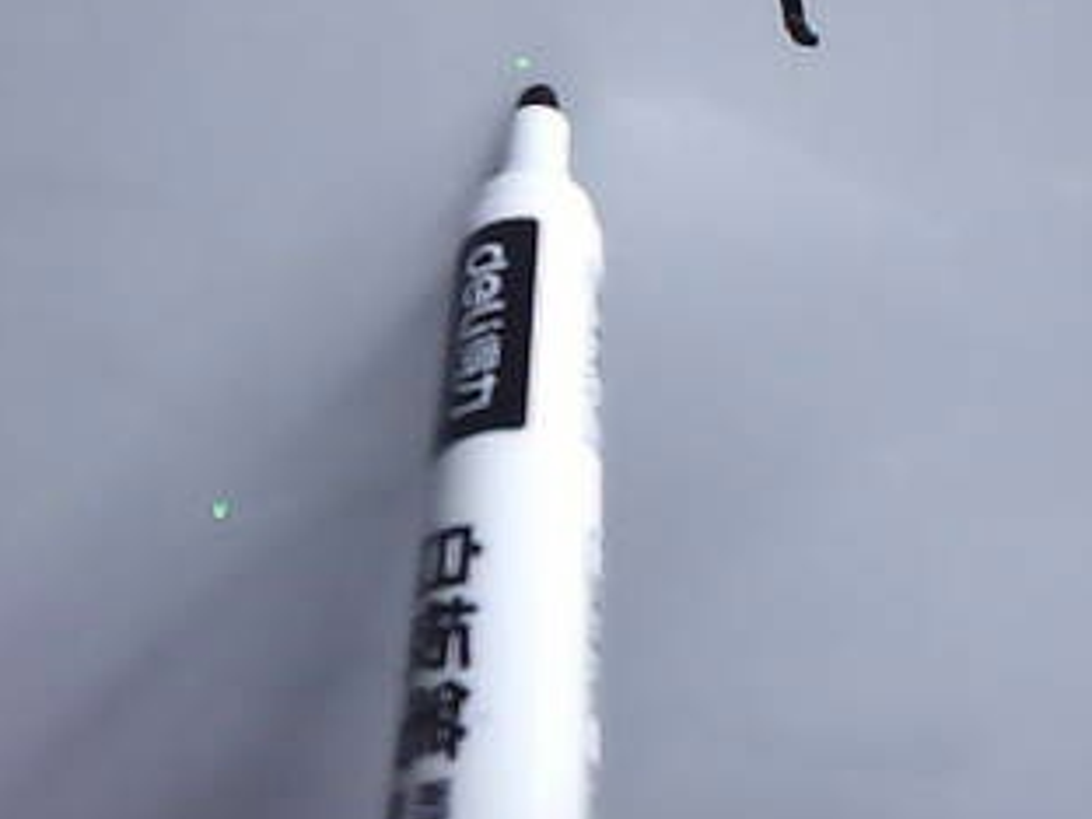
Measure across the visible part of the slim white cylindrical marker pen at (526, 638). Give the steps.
Real span ≈ 1.4 cm
Opposite edges: (412, 624), (596, 647)
Span in the image = √((596 - 412)² + (647 - 624)²) = 185 px
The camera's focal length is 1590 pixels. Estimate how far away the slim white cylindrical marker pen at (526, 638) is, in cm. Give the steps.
Depth = focal length · real span / span in the image = 1590 · 1.4 / 185 = 12.0 cm
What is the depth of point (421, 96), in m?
0.183
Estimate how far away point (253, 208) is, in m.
0.192
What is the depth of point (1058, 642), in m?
0.181
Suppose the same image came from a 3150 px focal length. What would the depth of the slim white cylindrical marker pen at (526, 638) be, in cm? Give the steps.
Depth = focal length · real span / span in the image = 3150 · 1.4 / 185 = 23.8 cm
